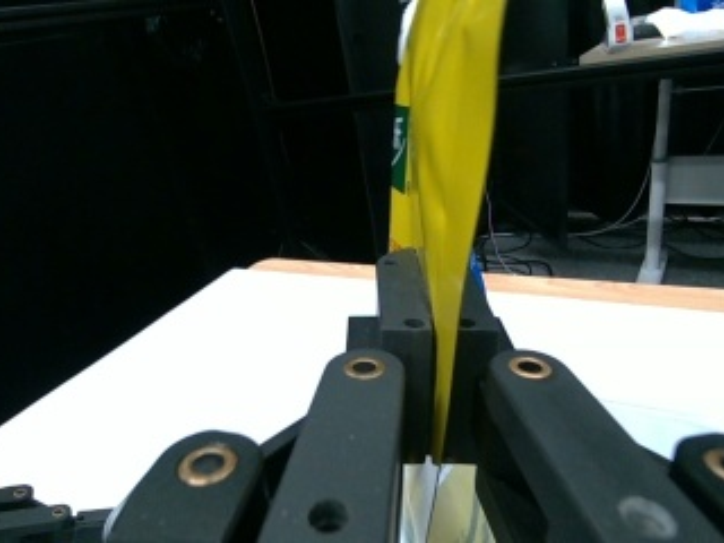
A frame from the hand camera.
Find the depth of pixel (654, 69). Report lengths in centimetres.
approx. 89.2 cm
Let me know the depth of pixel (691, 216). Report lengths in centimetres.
approx. 177.5 cm
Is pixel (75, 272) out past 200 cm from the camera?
no
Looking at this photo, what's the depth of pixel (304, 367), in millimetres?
approx. 419 mm
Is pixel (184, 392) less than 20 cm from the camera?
no
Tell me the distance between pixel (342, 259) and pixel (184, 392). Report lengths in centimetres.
approx. 130.4 cm
